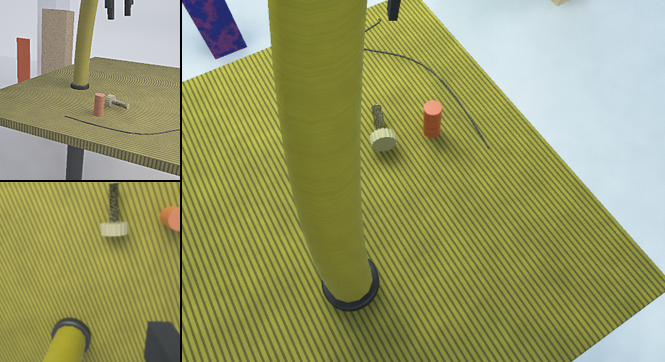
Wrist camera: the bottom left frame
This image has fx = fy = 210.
three-part TCP move to the bolt (inches) ... 2.9 to the right, 1.1 up, 11.2 forward
remaining stroke from the gripper tips to the cylinder (inches) ... 8.9
the cylinder left or right of hand ... right
